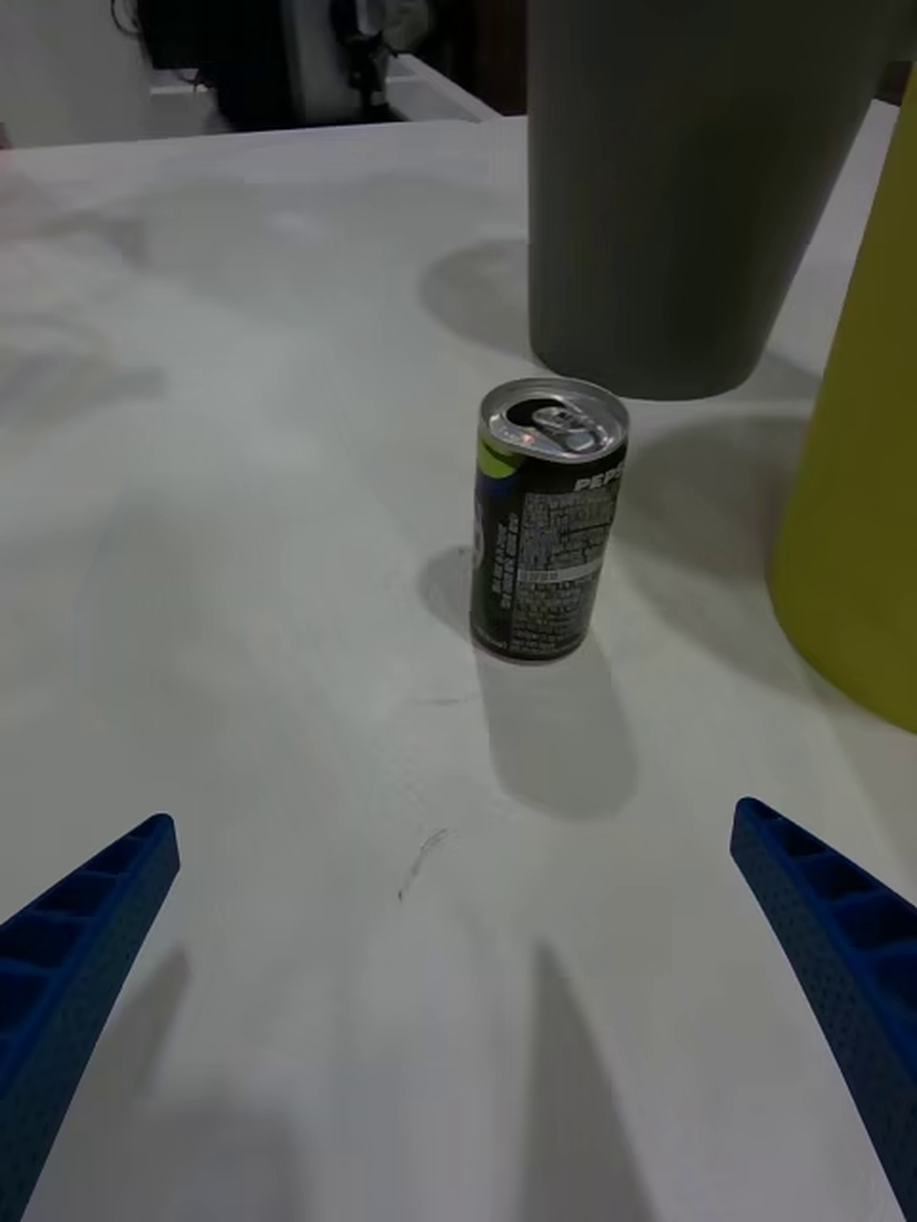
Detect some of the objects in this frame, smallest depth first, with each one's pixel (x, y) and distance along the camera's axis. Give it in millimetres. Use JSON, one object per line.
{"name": "black soda can", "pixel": [551, 451], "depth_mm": 241}
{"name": "yellow bin", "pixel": [845, 560], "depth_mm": 281}
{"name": "gray bin", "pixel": [686, 157], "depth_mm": 362}

